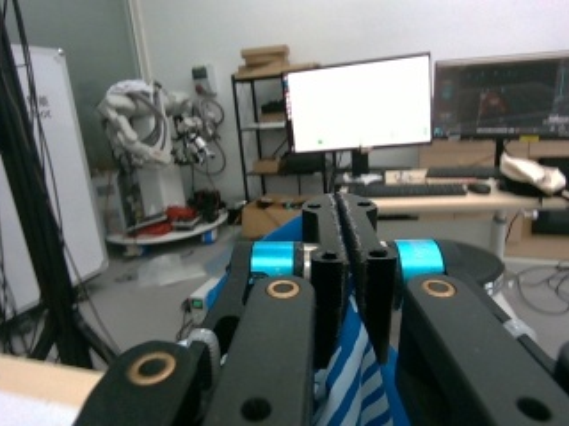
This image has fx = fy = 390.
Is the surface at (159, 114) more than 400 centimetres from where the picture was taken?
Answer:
No.
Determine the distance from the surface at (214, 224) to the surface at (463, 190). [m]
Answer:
Around 1.984 metres.
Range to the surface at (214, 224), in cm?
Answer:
Around 297.8 centimetres.
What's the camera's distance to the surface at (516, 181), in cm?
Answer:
Around 132.0 centimetres.
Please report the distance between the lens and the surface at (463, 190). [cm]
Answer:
Around 140.2 centimetres.
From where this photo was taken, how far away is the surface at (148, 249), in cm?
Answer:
Around 294.6 centimetres.
